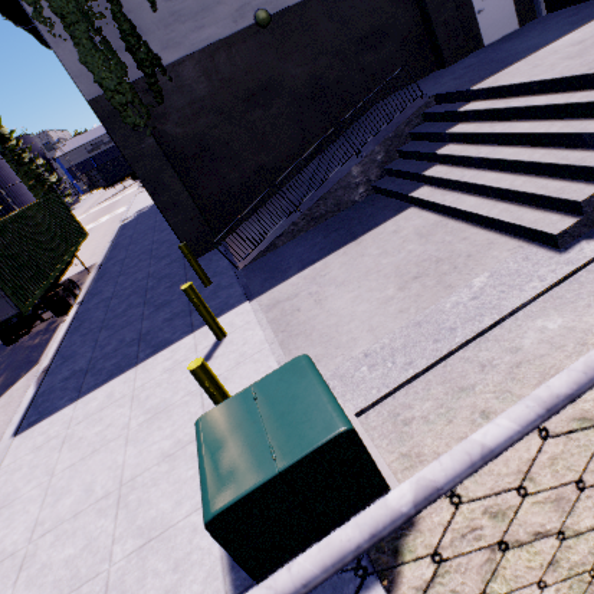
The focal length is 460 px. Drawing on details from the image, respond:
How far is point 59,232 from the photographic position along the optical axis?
66.7 feet

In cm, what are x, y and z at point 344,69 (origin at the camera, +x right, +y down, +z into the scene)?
(151, -707, 1409)

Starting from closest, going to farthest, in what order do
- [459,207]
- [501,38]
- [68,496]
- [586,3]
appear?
1. [68,496]
2. [459,207]
3. [586,3]
4. [501,38]

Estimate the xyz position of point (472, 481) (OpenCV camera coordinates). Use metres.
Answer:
(1.58, 1.65, 3.99)

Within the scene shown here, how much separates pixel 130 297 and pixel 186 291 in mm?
6706

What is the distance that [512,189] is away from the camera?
710cm

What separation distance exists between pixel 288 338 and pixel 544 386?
23.1 feet

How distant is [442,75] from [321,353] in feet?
35.5

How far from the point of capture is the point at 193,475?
5806mm

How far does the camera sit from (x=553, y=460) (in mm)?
3747

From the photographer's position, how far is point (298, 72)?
13.8 metres

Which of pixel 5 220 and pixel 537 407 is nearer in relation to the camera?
pixel 537 407

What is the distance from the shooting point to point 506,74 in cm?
955

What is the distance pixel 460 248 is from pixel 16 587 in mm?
7337

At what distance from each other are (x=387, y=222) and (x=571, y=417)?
6.44 metres

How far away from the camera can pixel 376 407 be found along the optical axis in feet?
17.7

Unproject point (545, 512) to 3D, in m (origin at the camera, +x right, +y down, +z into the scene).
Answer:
(1.96, 1.70, 3.44)

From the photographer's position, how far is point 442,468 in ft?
1.87

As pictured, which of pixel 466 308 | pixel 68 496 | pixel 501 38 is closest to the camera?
pixel 466 308

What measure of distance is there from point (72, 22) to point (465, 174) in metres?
10.2

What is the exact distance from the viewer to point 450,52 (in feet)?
46.5

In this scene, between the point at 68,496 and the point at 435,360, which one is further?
the point at 68,496
